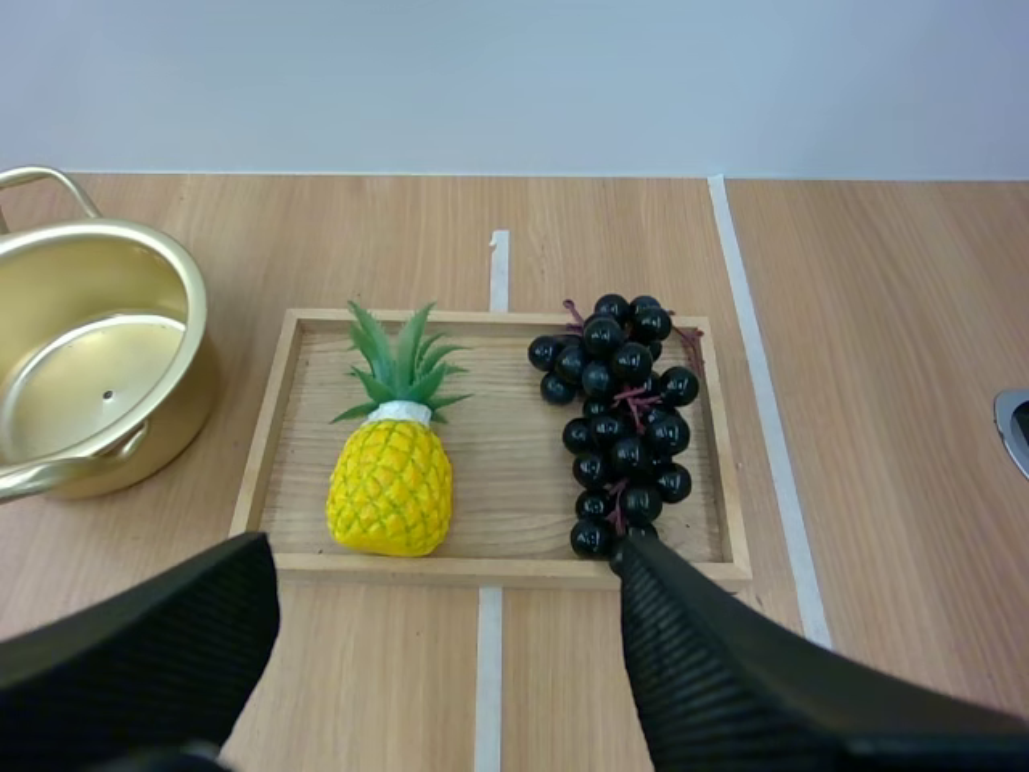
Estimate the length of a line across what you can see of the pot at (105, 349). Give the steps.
Actual span ≈ 15.3 cm
Edges: (107, 219), (107, 491)
Span in pixels = 491 - 219 = 272 px
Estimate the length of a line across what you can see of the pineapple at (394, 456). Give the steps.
Actual span ≈ 12.6 cm
Edges: (381, 554), (413, 315)
Span in pixels = √((413 - 381)² + (554 - 315)²) = 241 px
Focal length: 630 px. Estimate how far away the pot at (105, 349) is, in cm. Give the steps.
Depth = focal length × actual span / span in pixels = 630 × 15.3 / 272 = 35.4 cm
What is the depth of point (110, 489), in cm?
33.5
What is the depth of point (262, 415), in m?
0.35
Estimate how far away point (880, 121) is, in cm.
43.2
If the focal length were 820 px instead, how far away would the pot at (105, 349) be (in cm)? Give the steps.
Depth = focal length × actual span / span in pixels = 820 × 15.3 / 272 = 46.1 cm
